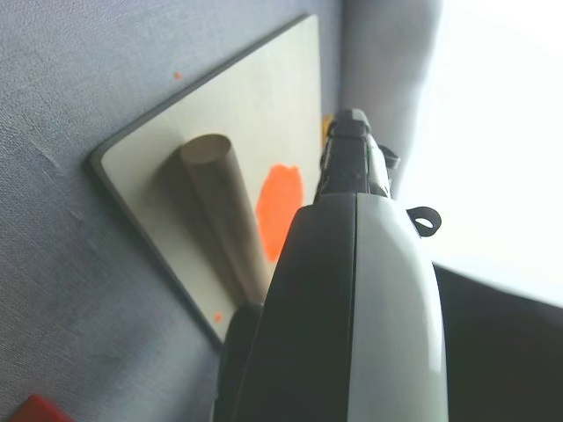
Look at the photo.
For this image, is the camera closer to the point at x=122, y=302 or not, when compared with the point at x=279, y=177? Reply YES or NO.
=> YES
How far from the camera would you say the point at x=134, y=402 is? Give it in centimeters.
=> 16.6 centimeters
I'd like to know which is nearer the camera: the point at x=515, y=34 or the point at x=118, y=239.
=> the point at x=118, y=239
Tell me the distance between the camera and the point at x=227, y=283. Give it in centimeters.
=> 21.8 centimeters
